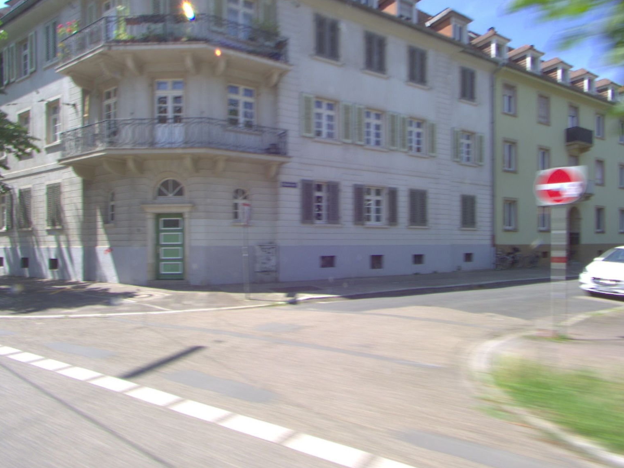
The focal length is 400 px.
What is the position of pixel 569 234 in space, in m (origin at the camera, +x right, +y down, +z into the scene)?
(17.80, 0.00, 27.35)

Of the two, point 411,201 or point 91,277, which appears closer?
point 91,277

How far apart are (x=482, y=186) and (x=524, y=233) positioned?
4536 millimetres

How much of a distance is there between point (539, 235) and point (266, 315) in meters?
21.4

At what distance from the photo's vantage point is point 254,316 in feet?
30.4

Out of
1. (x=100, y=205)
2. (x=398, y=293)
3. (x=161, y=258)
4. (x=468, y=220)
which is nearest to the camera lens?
(x=398, y=293)

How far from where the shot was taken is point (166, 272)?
47.5 ft

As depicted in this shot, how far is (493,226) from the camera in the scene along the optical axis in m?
22.0

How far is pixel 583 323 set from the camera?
312 inches

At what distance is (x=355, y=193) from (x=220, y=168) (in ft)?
19.7

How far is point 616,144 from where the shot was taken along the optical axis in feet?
96.9

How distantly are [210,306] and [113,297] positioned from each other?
10.6 ft

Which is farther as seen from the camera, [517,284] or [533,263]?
[533,263]

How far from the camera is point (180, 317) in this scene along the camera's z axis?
9.22 meters

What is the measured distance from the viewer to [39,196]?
57.8 feet

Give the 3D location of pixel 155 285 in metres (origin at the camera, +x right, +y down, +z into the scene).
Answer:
(-5.49, 1.74, 14.09)

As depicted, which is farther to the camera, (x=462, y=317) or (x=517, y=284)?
(x=517, y=284)

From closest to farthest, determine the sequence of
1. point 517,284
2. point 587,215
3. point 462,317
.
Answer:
point 462,317, point 517,284, point 587,215

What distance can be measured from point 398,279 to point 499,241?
9.01 meters

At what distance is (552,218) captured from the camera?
25.2 meters

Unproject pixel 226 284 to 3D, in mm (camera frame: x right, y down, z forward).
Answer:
(-3077, 1742, 14432)

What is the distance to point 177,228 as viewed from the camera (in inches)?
570

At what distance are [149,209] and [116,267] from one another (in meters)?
2.53
